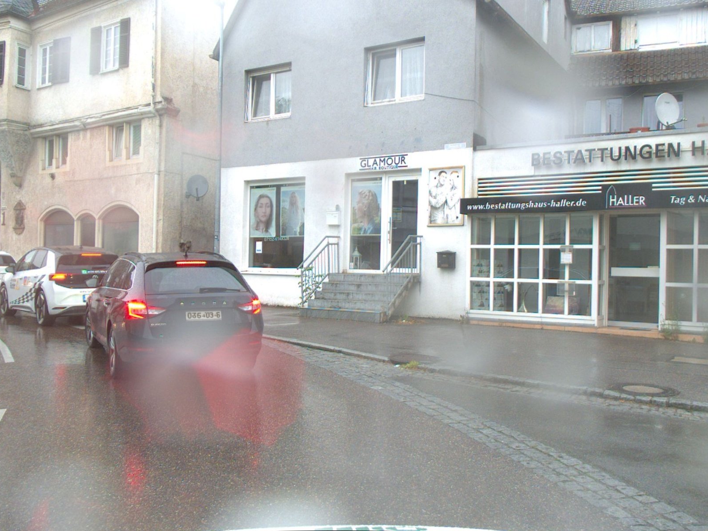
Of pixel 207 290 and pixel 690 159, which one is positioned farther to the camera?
pixel 690 159

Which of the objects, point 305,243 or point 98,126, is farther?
point 98,126

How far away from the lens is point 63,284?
13825mm

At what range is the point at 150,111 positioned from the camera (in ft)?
71.1

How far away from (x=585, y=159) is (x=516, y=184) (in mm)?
1872

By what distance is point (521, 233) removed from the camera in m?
14.8

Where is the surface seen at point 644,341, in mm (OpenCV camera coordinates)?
(5163, 1298, 12880)

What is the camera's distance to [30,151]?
26.0 metres

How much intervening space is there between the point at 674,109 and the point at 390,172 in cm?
1034

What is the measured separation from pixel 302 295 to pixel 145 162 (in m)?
7.38

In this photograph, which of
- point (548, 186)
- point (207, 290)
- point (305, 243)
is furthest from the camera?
point (305, 243)

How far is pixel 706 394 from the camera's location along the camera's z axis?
8.07 meters

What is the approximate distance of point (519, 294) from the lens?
55.6 feet

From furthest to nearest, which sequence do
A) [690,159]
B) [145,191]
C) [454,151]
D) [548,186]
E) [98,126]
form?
[98,126] > [145,191] > [454,151] > [548,186] > [690,159]

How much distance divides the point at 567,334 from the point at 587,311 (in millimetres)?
1358

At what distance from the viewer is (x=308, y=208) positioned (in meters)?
18.3

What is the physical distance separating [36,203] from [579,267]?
19712mm

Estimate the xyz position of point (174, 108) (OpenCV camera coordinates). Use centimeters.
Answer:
(-544, -454, 2148)

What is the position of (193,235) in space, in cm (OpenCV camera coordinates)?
(-513, -93, 2267)

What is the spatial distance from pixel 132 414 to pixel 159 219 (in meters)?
14.6

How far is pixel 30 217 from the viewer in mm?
26073

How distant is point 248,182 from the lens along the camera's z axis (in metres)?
19.6

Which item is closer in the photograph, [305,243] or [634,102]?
[305,243]
